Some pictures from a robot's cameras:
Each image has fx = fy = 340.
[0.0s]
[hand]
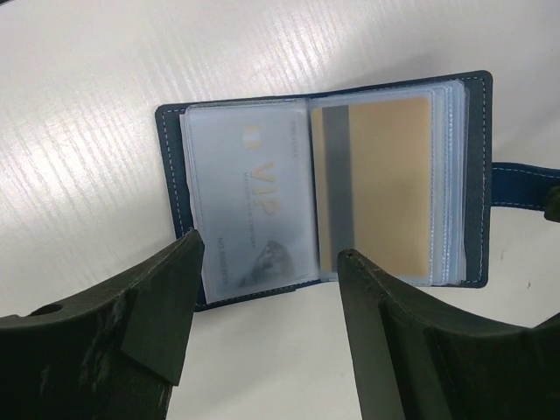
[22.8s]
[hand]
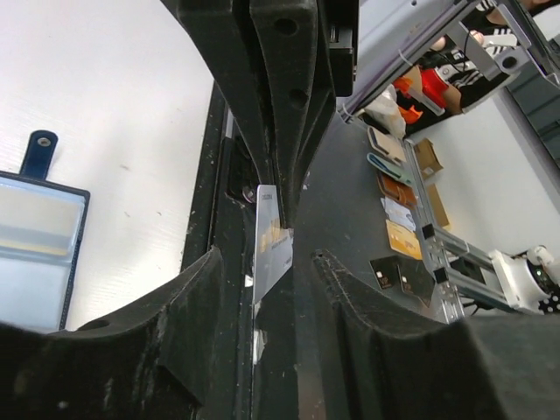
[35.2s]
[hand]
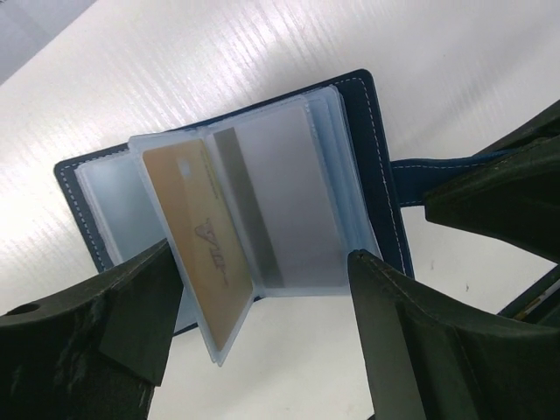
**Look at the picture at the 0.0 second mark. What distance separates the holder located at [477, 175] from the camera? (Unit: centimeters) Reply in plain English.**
Depth: 15 centimetres.

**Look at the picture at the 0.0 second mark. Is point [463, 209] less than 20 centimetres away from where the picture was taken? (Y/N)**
Y.

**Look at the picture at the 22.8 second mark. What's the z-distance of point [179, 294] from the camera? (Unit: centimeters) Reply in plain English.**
Approximately 9 centimetres.

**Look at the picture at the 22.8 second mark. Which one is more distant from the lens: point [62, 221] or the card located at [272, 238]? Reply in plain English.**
Point [62, 221].

